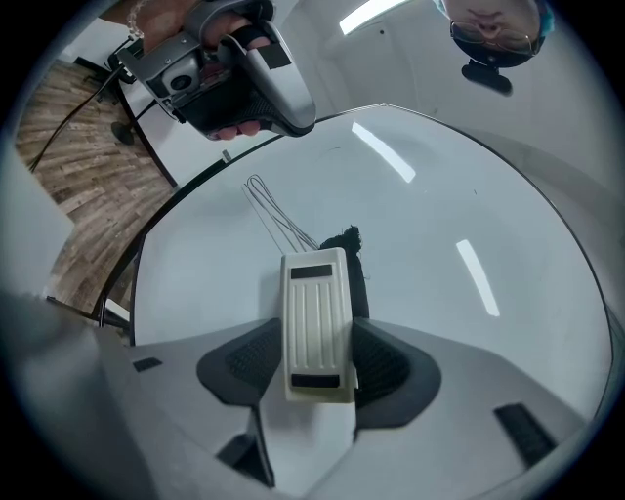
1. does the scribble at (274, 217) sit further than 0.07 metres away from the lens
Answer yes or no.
Yes.
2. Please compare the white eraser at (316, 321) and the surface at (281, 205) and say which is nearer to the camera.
The white eraser at (316, 321).
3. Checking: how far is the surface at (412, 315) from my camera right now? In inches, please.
4.1 inches.
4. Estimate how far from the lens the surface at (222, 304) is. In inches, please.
5.6 inches.
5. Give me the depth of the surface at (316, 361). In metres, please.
0.066 metres.
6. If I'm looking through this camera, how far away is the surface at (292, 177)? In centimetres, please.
22.1 centimetres.
